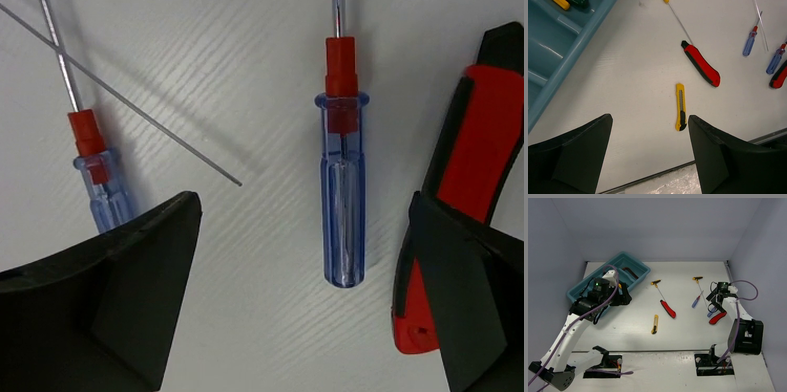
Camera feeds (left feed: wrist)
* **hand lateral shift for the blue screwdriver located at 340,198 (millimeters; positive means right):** 17
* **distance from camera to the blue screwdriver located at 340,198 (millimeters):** 188
